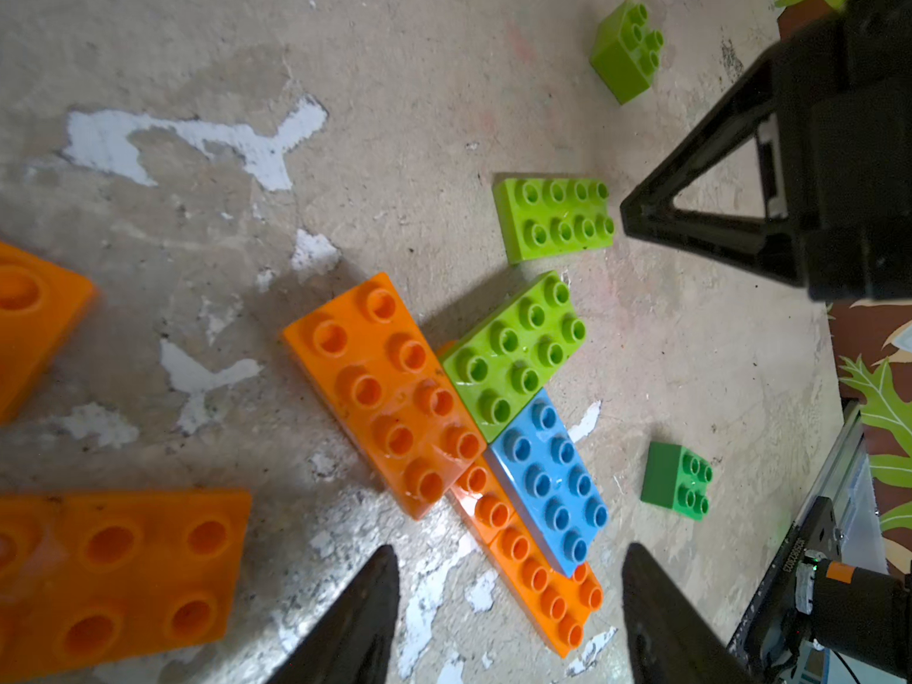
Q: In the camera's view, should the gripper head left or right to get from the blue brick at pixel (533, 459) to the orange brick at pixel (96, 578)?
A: left
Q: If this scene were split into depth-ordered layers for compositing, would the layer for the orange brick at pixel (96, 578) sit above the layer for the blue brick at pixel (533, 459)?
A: yes
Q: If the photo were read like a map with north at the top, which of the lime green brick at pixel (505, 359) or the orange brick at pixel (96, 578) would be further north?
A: the lime green brick
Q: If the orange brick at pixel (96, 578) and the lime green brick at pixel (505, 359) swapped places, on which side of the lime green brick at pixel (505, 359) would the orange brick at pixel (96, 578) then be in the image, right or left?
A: right
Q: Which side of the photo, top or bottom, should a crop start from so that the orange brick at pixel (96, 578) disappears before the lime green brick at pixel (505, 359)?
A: bottom
